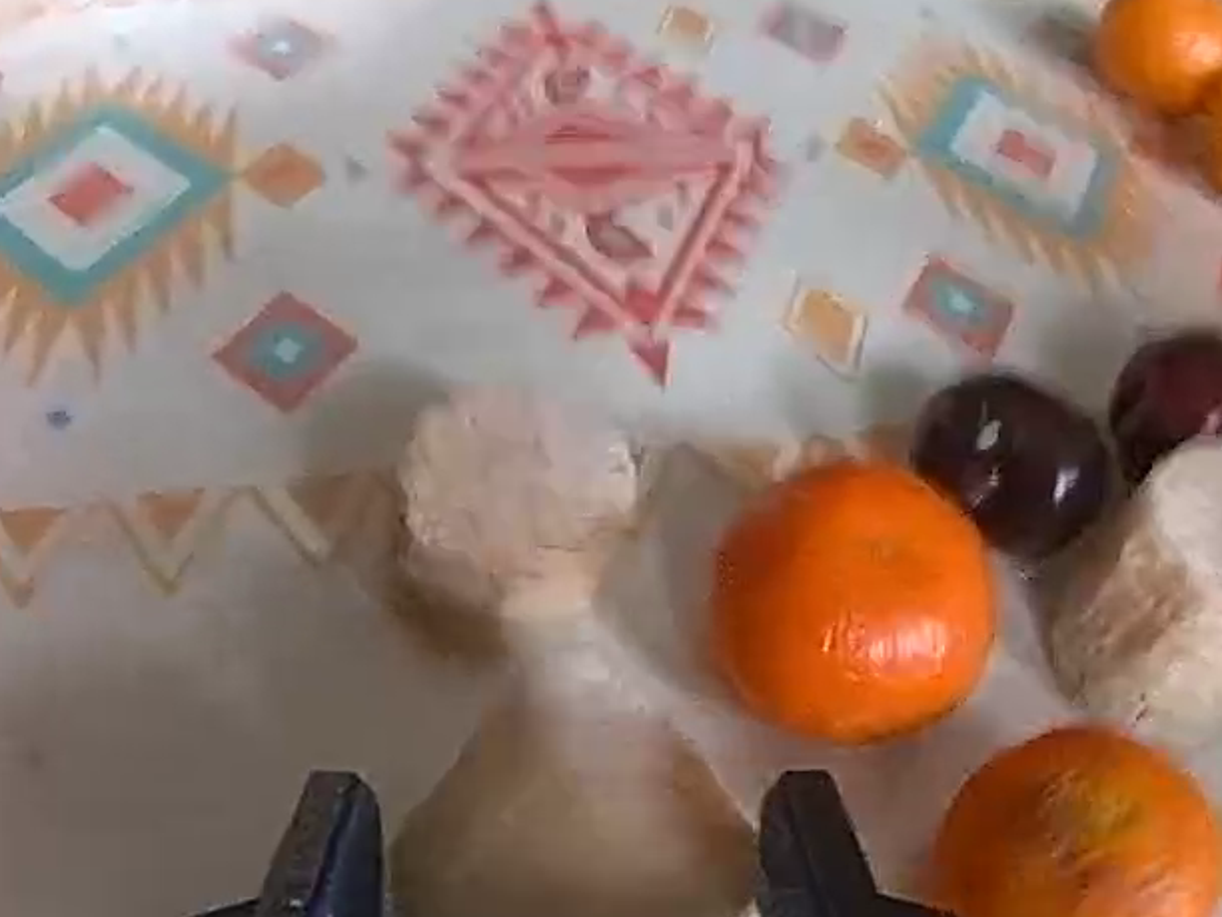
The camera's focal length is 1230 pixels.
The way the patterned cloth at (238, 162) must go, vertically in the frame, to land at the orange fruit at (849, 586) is down.
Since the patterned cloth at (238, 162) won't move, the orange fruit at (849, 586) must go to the left in the image to meet it.
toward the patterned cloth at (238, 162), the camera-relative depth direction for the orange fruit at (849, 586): farther
